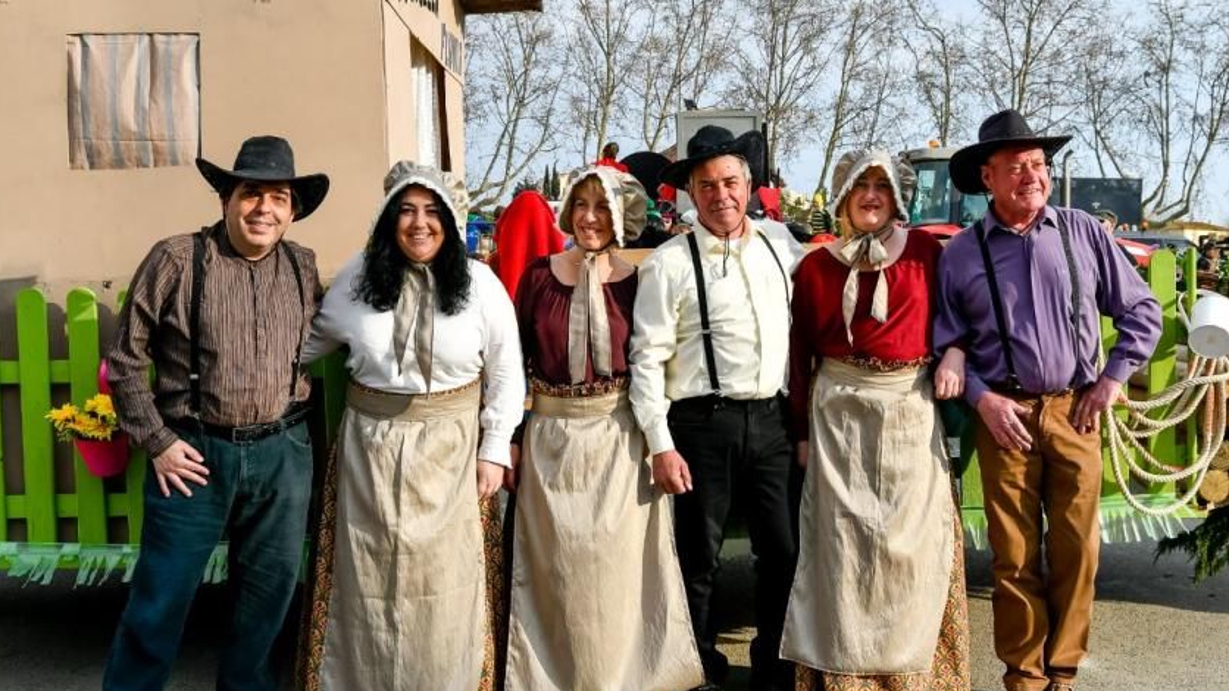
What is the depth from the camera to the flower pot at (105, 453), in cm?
434.0
